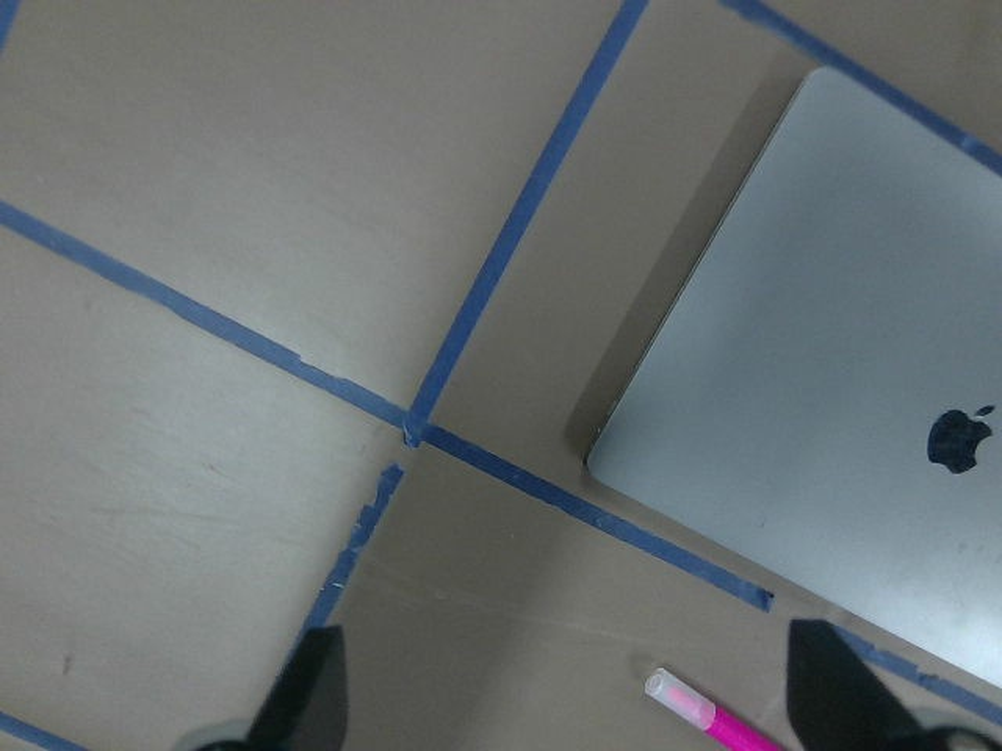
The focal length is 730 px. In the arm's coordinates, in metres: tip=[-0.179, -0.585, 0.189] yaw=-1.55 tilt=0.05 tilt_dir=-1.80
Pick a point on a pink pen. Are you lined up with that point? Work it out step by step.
Pink pen: pixel (663, 687)
Where the gripper would land: (514, 444)
Offset right in the picture: about 0.074 m
Offset up in the picture: about -0.130 m
Picture right, in the arm's axes = (cos(yaw), sin(yaw)) = (cos(-1.55), sin(-1.55)) = (0.021, -1.000)
Picture up, in the arm's axes = (-sin(yaw), cos(yaw)) = (1.000, 0.021)
Move = offset right * picture right + offset up * picture up = 0.074 * (0.021, -1.000) + (-0.130) * (1.000, 0.021) = (-0.128, -0.077) m
New position = tip + move = (-0.179, -0.585) + (-0.128, -0.077) = (-0.307, -0.662) m
Distance to move = sqrt((-0.128)^2 + (-0.077)^2) = 0.149 m
Lined up (within 0.02 m)? 0.149 >= 0.02, so no
